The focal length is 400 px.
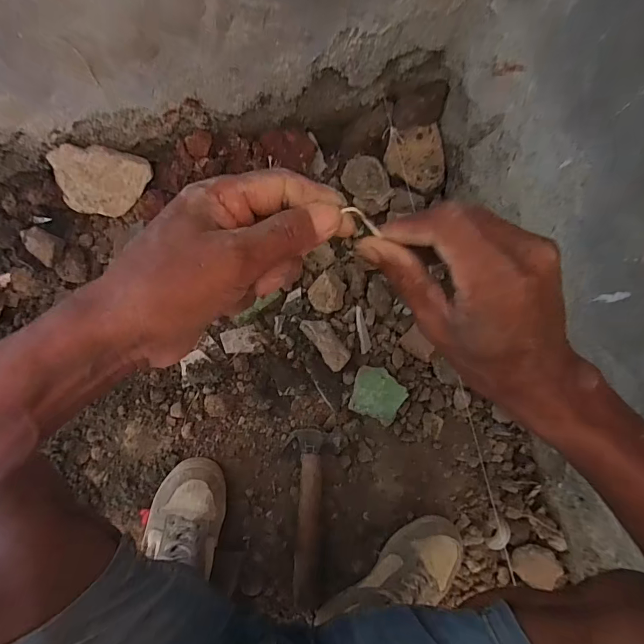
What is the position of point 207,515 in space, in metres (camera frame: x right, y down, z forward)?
(-0.165, 0.278, 0.550)

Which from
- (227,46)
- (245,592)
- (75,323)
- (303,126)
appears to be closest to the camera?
(75,323)

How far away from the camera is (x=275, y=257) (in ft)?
0.651

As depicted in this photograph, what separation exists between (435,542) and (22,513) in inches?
21.48

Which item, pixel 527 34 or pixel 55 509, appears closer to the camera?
pixel 55 509

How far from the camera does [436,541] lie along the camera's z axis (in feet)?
1.927

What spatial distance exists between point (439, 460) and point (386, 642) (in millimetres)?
321

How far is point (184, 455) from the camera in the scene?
59.7 cm

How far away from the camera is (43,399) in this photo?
0.596 ft

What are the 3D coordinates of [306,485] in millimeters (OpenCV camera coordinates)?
(-24, 249, 591)

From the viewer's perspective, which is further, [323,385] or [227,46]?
[323,385]

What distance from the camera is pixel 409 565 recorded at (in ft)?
1.833

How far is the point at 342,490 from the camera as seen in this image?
2.030 ft

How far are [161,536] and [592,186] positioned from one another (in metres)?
0.664

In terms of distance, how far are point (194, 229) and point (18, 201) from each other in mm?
609

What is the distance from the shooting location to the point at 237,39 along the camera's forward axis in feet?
1.526

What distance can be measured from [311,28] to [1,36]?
312 millimetres

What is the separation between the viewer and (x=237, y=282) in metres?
0.189

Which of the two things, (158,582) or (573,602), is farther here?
(158,582)

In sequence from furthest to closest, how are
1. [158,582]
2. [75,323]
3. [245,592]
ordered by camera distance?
[245,592] > [158,582] > [75,323]

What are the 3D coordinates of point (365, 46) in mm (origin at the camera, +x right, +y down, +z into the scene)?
(54, -346, 533)

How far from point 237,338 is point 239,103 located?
1.088 feet

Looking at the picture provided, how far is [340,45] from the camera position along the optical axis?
1.703ft
